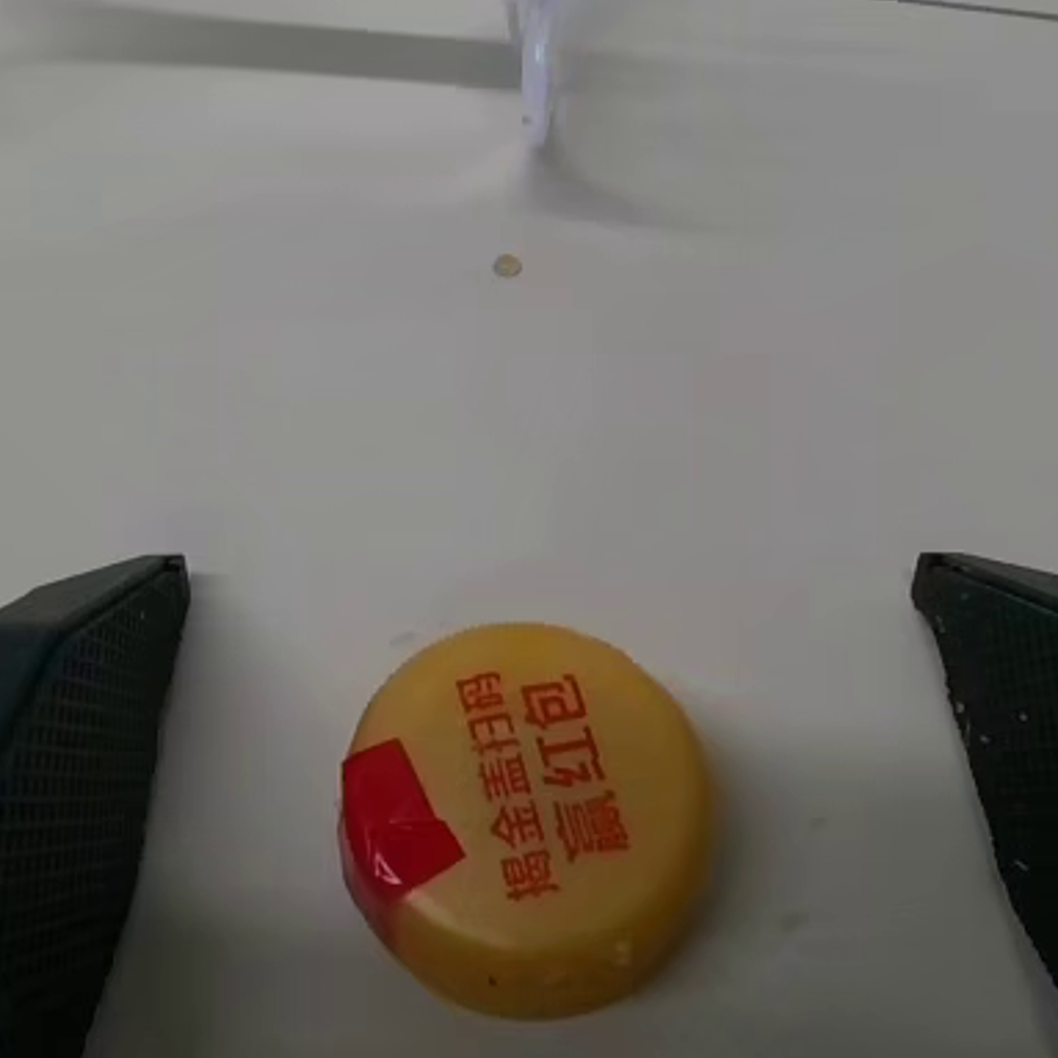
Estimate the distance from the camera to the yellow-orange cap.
0.085 m
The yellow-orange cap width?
0.029 m
